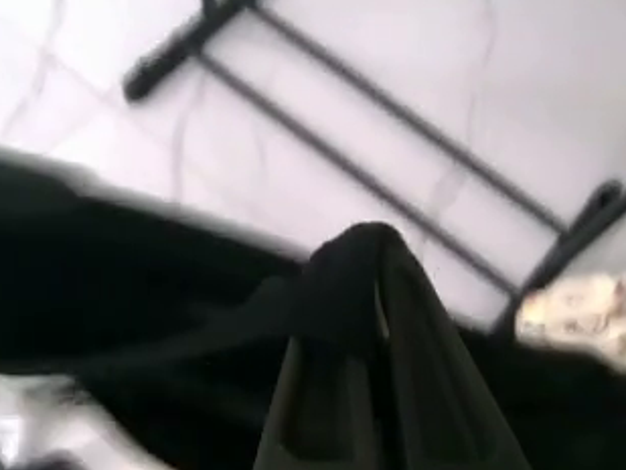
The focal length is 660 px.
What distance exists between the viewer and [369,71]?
1198 millimetres

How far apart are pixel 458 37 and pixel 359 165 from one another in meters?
0.33

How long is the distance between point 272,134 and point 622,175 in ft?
2.01

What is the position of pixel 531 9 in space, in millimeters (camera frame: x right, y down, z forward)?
(415, -428, 1278)

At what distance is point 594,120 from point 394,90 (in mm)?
365

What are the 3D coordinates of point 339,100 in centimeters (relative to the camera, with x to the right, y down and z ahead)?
(4.5, -23.4, 116.8)

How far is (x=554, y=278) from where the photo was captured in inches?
40.42

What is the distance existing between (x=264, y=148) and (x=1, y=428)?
62.1 centimetres

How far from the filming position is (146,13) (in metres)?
1.21

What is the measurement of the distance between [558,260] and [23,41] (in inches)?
38.31

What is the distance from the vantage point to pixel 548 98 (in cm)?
120.5

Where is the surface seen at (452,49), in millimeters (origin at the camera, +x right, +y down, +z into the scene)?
(256, -338, 1231)

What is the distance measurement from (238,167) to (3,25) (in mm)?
503

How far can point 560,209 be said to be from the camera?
1.12 metres

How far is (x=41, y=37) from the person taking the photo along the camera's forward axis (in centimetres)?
117.3

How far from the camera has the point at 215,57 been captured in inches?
46.66

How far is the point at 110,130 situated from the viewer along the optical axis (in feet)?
3.65

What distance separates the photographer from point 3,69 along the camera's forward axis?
1.14m
